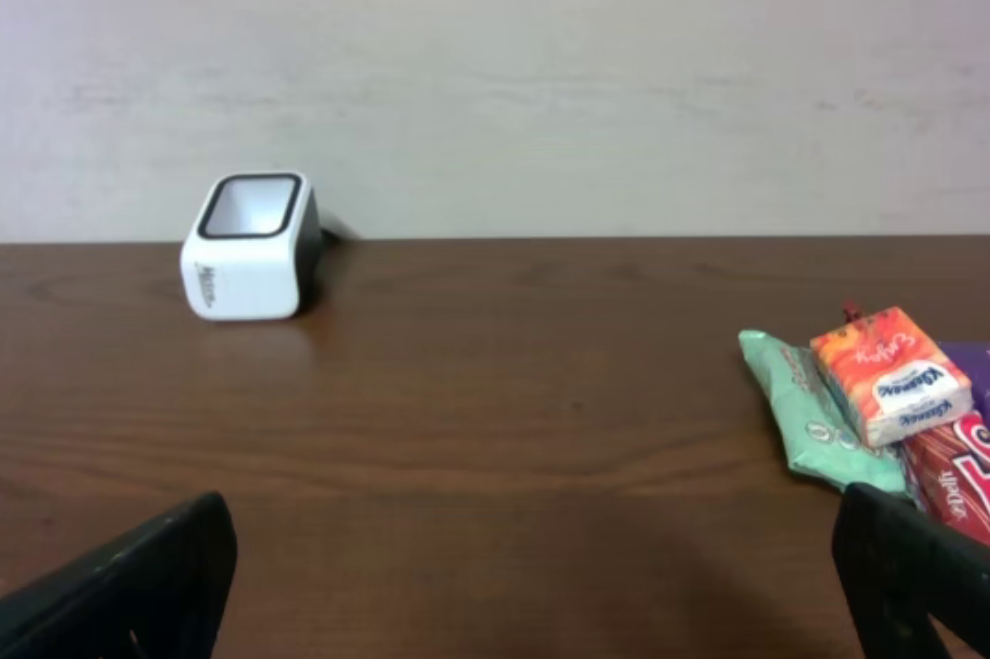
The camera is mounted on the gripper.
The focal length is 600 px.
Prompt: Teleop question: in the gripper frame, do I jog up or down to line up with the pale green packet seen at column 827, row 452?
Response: It's down.

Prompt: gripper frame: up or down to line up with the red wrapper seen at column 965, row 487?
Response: It's down in the gripper's frame.

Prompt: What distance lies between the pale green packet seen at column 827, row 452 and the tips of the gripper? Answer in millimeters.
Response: 269mm, roughly.

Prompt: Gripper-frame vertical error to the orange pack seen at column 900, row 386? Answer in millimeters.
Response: It's 84mm down.

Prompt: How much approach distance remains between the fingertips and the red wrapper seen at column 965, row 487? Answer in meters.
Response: 0.154m in the pointing direction.

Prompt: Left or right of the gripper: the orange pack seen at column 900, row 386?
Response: Looks like right.

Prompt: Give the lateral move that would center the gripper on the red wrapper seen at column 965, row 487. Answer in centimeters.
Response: 20.8cm right, approximately.

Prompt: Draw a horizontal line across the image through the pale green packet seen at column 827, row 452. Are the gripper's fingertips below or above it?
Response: The gripper's fingertips appear below the pale green packet seen at column 827, row 452 in the image.

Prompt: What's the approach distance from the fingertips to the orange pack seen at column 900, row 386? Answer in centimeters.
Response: Estimated 19.7cm.

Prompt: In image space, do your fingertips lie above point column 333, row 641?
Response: Yes.

